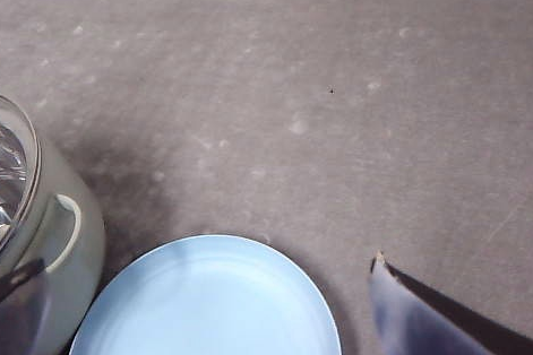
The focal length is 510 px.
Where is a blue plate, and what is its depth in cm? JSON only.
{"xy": [212, 319], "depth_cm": 39.9}
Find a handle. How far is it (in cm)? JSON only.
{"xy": [66, 200], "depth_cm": 35.4}
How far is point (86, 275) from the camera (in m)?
0.388
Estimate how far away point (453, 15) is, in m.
0.536
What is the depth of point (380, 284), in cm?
12.3
